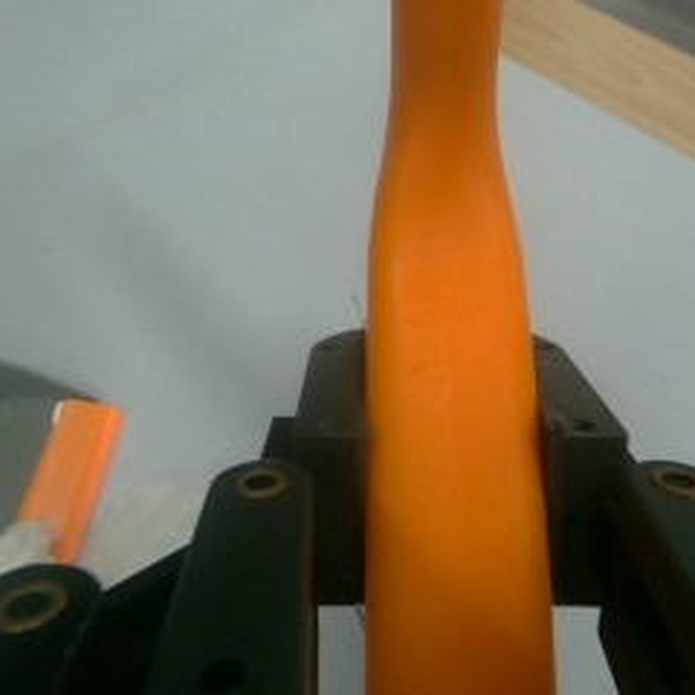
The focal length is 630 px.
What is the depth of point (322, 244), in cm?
23.0
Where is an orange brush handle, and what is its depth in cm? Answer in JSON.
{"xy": [458, 577], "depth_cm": 7.2}
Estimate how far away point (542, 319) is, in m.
0.212
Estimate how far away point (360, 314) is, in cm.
21.2
